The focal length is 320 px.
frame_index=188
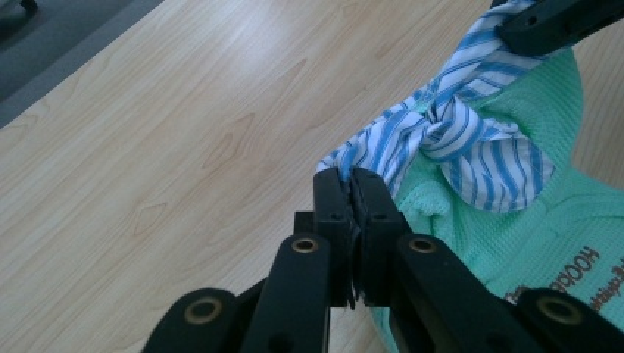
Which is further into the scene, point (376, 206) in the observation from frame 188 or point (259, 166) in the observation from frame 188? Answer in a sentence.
Comparing point (259, 166) in the observation from frame 188 and point (376, 206) in the observation from frame 188, the more distant object is point (259, 166) in the observation from frame 188.

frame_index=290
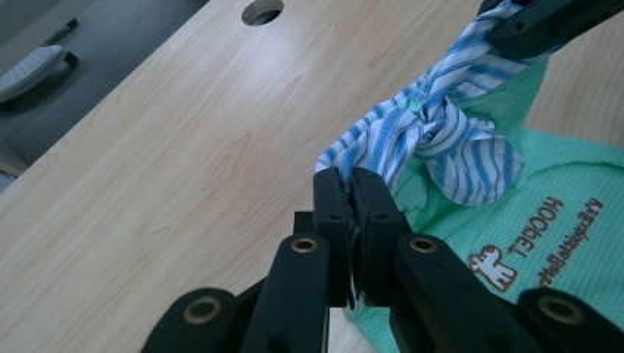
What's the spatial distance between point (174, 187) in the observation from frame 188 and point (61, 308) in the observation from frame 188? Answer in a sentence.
Point (61, 308) in the observation from frame 188 lies at a distance from point (174, 187) in the observation from frame 188 of about 10.9 centimetres.

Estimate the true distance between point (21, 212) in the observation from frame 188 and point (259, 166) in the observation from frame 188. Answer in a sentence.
Between point (21, 212) in the observation from frame 188 and point (259, 166) in the observation from frame 188, the distance is 19.5 centimetres.

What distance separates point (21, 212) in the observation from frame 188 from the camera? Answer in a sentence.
The camera is separated from point (21, 212) in the observation from frame 188 by 25.3 centimetres.

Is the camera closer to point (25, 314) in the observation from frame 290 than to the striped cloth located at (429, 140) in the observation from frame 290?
No

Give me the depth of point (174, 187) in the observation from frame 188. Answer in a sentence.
Point (174, 187) in the observation from frame 188 appears at a camera distance of 24.8 centimetres.

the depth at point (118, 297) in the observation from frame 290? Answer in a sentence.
Point (118, 297) in the observation from frame 290 is at a depth of 22.9 centimetres.

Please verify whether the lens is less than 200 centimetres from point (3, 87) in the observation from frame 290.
Yes

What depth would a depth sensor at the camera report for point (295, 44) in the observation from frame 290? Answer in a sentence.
Measured from the camera, point (295, 44) in the observation from frame 290 is 31.5 centimetres away.

